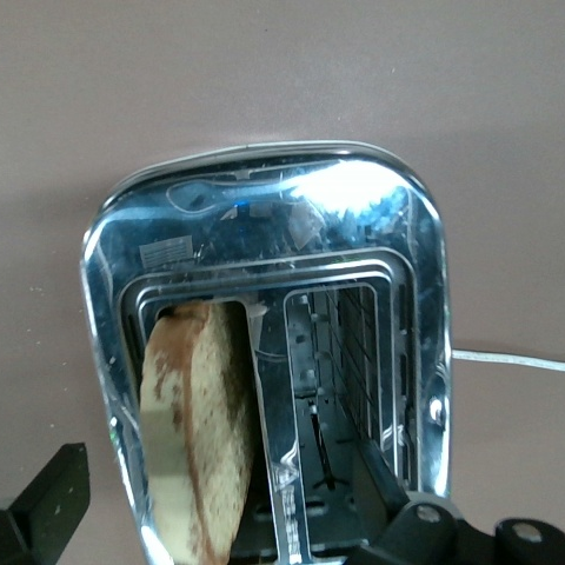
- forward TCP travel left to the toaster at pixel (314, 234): 0.018 m
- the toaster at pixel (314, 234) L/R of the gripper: Right
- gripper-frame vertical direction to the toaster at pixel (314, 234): Up
